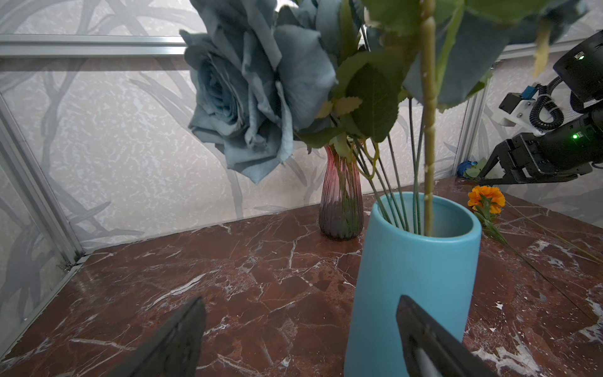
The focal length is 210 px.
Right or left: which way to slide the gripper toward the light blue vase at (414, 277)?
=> Right
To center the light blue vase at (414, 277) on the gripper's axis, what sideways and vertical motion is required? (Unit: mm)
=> Right by 72 mm / down by 20 mm
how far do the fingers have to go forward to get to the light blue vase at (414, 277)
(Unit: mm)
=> About 33 mm
